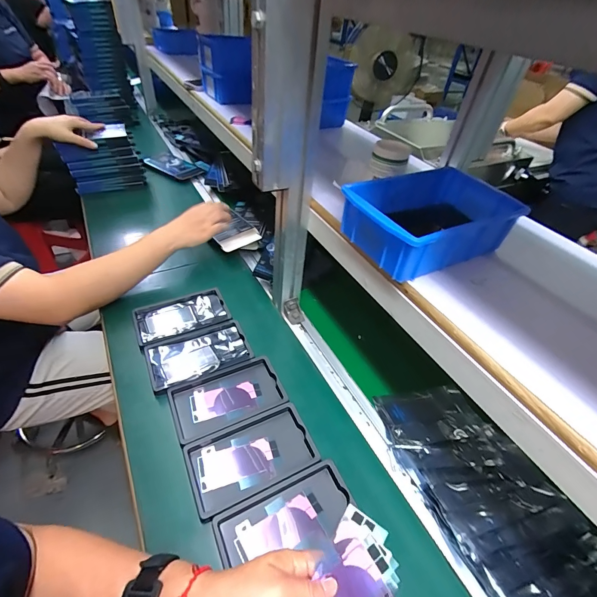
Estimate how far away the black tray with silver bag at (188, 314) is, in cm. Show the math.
Edges: (136, 328), (225, 304)
Real span ≈ 16.7 cm
Span in pixels = √((225 − 136)² + (328 − 304)²) = 92 px
Focal length ≈ 340 px
Distance = focal length × real span / span in pixels = 340 × 16.7 / 92 = 61.7 cm
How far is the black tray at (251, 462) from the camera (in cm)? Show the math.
Edges: (191, 486), (306, 429)
Real span ≈ 17.1 cm
Span in pixels = √((306 − 191)² + (486 − 429)²) = 128 px
Distance = focal length × real span / span in pixels = 340 × 17.1 / 128 = 45.4 cm
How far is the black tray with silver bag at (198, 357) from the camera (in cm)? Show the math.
Edges: (149, 373), (246, 341)
Real span ≈ 16.9 cm
Span in pixels = √((246 − 149)² + (373 − 341)²) = 102 px
Distance = focal length × real span / span in pixels = 340 × 16.9 / 102 = 56.3 cm
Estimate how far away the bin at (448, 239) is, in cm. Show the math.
Edges: (345, 237), (527, 206)
Real span ≈ 23.4 cm
Span in pixels = √((527 − 345)² + (237 − 206)²) = 185 px
Distance = focal length × real span / span in pixels = 340 × 23.4 / 185 = 43.0 cm
